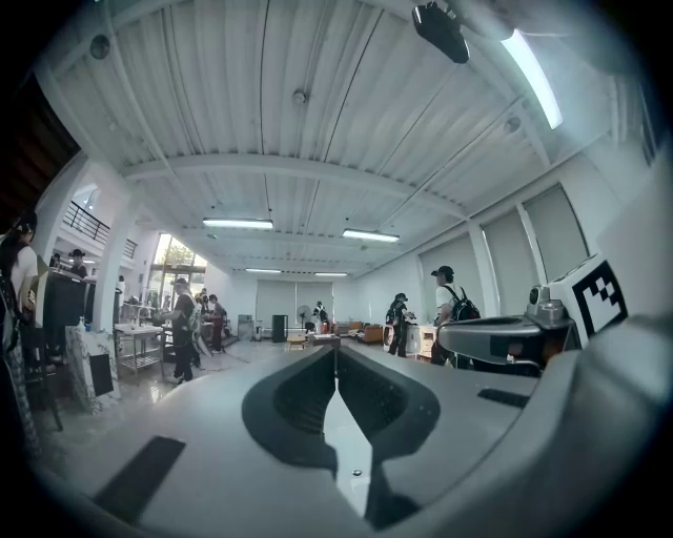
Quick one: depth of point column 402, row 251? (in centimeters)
420.0 centimeters
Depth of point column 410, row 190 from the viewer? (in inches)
83.6 inches
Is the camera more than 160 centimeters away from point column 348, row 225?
yes
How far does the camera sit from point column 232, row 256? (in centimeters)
453.6 centimeters
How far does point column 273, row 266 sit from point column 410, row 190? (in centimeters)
430.8 centimeters
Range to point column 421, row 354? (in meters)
3.000 meters
